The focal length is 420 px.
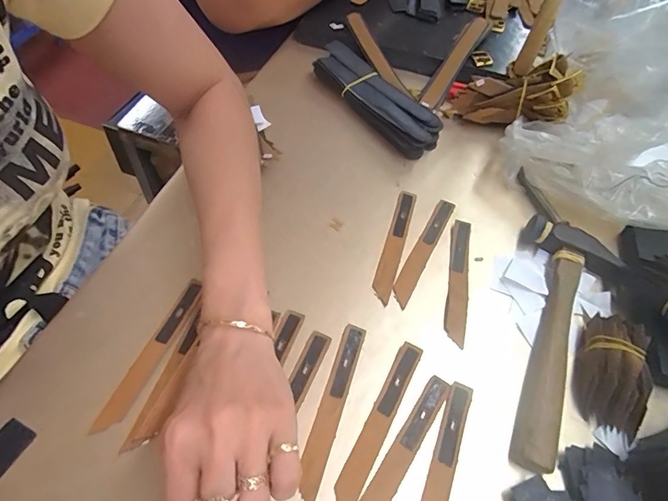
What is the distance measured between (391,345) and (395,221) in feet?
0.410

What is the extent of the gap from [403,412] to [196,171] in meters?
0.241

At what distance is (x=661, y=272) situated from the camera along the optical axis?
335 millimetres

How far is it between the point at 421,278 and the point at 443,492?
0.538ft

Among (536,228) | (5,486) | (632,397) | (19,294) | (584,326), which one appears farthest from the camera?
(536,228)

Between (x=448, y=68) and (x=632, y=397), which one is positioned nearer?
(x=632, y=397)

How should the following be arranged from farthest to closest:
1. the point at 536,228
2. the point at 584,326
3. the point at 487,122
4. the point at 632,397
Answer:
the point at 487,122
the point at 536,228
the point at 584,326
the point at 632,397

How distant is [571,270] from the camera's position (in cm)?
37.0

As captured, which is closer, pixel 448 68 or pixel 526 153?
pixel 526 153

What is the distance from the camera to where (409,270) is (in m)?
0.375

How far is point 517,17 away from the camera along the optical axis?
1.920 feet

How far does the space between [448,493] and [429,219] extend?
230 mm

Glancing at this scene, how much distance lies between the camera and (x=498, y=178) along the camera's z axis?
1.477 feet

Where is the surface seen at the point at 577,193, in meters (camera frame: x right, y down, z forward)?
(0.226, -0.053, 0.394)

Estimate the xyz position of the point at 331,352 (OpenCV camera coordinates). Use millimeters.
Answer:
(-2, 78, 326)

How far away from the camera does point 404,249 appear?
15.22 inches

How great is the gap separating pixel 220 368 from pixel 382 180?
0.269 metres

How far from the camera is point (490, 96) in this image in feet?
1.524

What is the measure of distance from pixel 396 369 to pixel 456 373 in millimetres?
46

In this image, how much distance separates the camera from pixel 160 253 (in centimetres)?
36.8

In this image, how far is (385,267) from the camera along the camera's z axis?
1.228 ft

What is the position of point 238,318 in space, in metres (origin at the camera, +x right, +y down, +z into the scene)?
(-0.062, 0.044, 0.272)
